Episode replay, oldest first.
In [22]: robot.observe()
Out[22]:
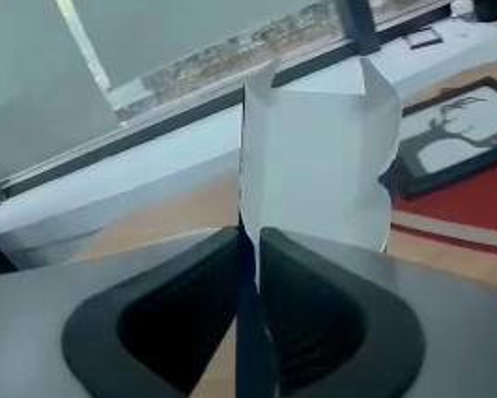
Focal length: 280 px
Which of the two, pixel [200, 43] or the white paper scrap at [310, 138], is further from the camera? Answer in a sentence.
Comparing pixel [200, 43] with the white paper scrap at [310, 138], the object at greater depth is pixel [200, 43].
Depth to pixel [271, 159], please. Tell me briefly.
Pixel [271, 159] has a depth from the camera of 10.3 centimeters.
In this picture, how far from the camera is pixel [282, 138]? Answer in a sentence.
Judging by eye, pixel [282, 138] is 10.0 centimeters from the camera.
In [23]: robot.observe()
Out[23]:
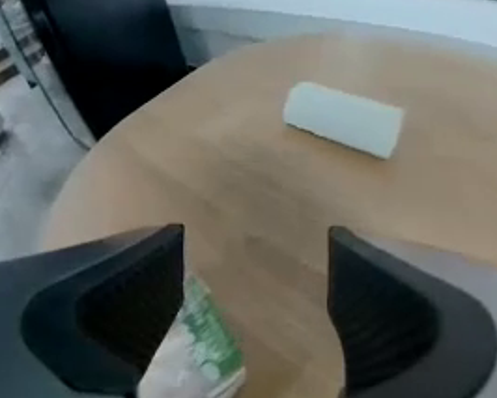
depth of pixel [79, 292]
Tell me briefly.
Pixel [79, 292] appears at a camera distance of 5.8 centimeters.
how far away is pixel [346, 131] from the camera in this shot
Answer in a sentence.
The estimated depth of pixel [346, 131] from the camera is 23.1 centimeters.
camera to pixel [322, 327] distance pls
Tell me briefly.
Measured from the camera, pixel [322, 327] is 16.5 centimeters away.
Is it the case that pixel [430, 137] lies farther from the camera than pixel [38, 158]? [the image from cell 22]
No
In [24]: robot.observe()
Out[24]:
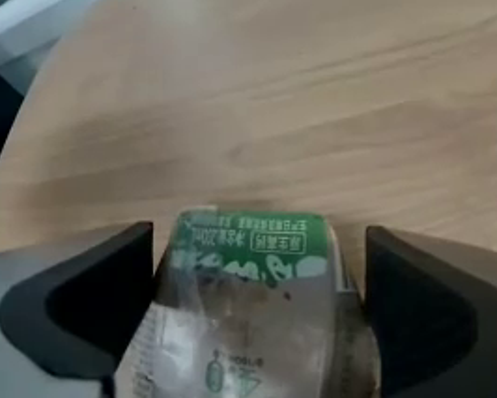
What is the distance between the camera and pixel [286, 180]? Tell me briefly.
The picture puts pixel [286, 180] at a depth of 13.7 centimeters.
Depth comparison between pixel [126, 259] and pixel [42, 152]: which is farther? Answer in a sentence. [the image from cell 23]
Of the two, pixel [126, 259] and pixel [42, 152], the farther is pixel [42, 152].
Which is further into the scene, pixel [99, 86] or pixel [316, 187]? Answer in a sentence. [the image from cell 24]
Comparing how far pixel [99, 86] and pixel [316, 187] are from the camera, the farther is pixel [99, 86].
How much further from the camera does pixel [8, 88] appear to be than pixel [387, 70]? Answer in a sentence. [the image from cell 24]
Subtracting the depth of pixel [387, 70] from that of pixel [8, 88] gives 46.2 centimeters.
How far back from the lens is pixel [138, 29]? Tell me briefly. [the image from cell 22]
Looking through the camera, pixel [138, 29] is about 65.2 centimeters away.
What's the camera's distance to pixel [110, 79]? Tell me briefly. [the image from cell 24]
The picture puts pixel [110, 79] at a depth of 20.4 centimeters.
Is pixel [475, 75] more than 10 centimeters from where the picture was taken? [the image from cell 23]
Yes
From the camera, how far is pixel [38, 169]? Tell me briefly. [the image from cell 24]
The scene depth at pixel [38, 169] is 19.2 centimeters.
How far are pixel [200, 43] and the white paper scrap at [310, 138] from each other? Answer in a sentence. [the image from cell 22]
The segment joining pixel [200, 43] and the white paper scrap at [310, 138] has a length of 73.6 centimeters.
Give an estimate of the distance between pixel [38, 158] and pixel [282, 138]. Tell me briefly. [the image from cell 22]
The distance separating pixel [38, 158] and pixel [282, 138] is roughly 108.2 centimeters.
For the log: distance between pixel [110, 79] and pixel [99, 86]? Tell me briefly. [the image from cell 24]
The Euclidean distance from pixel [110, 79] to pixel [99, 86] measures 1.1 centimeters.
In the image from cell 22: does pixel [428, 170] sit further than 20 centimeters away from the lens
Yes
